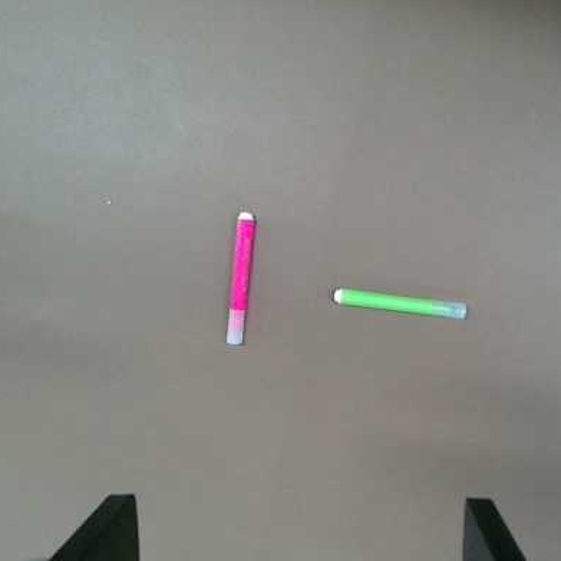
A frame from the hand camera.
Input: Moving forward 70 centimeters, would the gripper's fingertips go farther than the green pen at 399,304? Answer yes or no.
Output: Yes
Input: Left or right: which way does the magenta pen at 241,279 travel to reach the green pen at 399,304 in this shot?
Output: Right
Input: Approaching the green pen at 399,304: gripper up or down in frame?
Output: Up
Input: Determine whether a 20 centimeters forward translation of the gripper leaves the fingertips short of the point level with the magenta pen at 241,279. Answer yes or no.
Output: Yes
